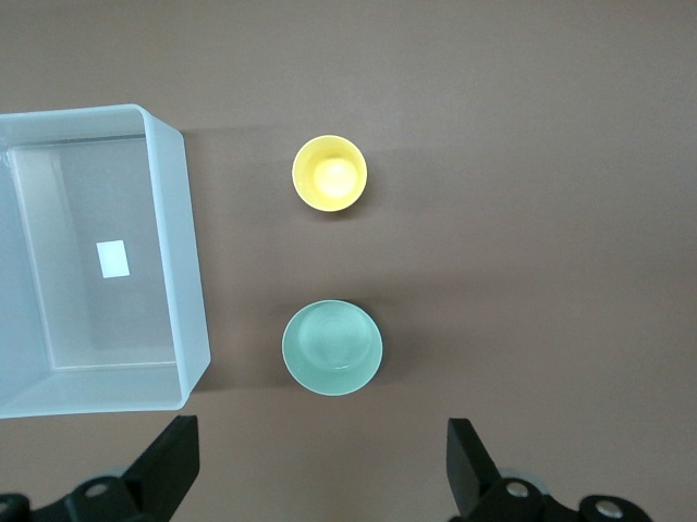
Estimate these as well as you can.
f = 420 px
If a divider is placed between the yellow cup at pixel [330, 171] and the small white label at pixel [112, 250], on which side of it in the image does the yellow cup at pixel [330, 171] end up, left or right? Right.
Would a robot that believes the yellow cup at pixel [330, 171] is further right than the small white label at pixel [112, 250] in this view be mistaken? No.
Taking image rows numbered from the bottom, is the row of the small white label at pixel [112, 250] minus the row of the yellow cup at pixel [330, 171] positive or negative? Negative.
